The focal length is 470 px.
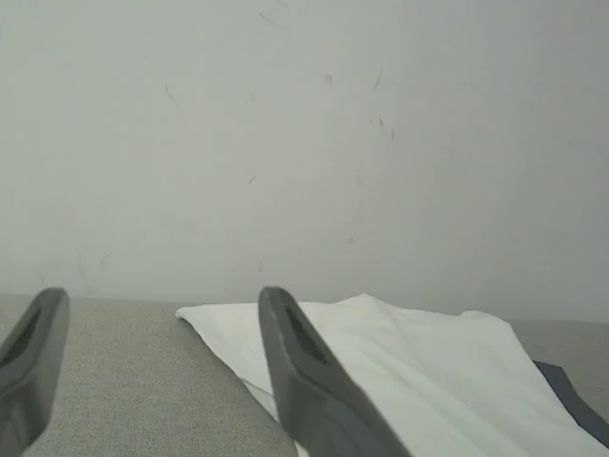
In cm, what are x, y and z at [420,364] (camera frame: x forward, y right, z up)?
(43.7, 9.4, -11.6)

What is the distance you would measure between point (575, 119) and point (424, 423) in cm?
53.4

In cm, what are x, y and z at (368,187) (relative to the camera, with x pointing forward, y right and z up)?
(68.8, 8.2, 5.5)

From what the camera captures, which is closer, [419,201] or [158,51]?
[158,51]

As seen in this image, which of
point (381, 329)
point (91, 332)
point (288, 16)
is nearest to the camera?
point (91, 332)

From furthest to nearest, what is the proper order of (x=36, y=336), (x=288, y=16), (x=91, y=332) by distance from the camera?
(x=288, y=16)
(x=91, y=332)
(x=36, y=336)

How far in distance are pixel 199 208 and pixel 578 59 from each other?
1.727 feet

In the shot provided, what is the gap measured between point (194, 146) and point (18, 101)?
23.0cm

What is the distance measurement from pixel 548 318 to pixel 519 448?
529 mm

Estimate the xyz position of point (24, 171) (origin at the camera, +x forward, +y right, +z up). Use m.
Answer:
(0.552, -0.362, 0.076)

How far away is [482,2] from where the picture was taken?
640 mm

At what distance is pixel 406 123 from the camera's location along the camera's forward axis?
2.199 feet

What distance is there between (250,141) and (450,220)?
12.24 inches

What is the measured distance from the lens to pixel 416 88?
0.657 m

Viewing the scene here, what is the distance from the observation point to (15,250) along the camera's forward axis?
1.908 ft

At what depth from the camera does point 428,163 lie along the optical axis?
2.288 feet

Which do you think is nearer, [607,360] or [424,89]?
[607,360]

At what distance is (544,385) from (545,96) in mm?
429

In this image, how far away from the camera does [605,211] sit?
799 millimetres

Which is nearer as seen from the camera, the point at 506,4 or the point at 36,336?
the point at 36,336

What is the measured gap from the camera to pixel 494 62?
2.206 ft

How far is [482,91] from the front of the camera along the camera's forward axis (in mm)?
682

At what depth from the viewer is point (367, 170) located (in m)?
0.678
